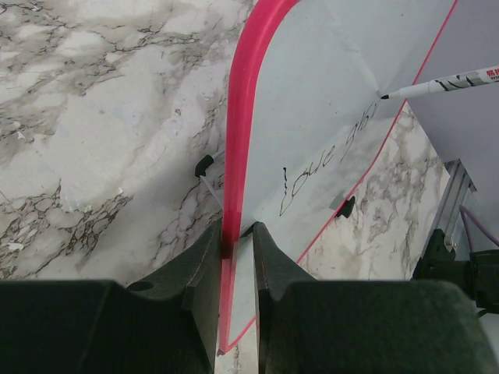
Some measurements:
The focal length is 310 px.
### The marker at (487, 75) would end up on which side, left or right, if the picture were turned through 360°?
right

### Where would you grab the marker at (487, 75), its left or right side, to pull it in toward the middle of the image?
left

